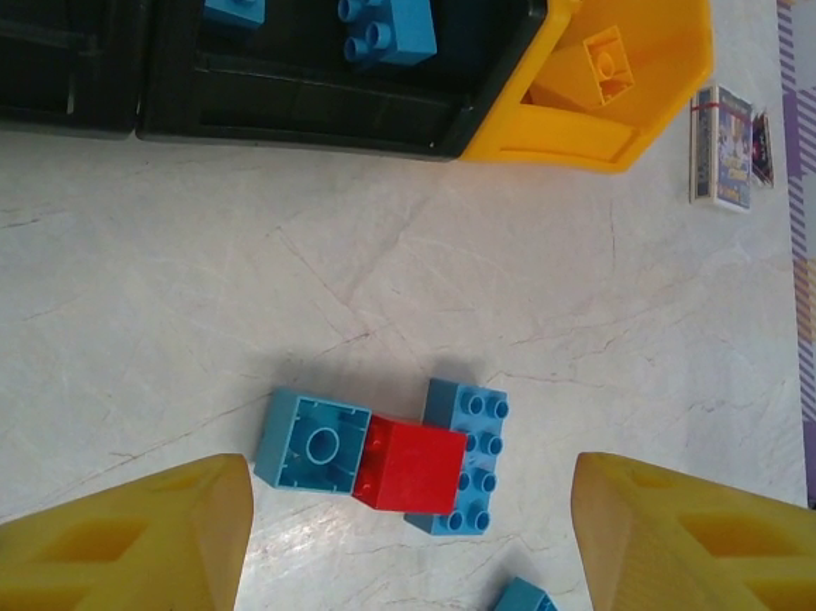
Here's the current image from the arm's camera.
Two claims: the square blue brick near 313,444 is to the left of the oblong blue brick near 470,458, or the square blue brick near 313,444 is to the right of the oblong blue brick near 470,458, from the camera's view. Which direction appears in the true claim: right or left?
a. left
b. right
a.
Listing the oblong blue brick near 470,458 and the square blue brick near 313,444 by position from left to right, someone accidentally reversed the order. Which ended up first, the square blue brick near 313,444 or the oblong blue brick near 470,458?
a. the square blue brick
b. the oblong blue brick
b.
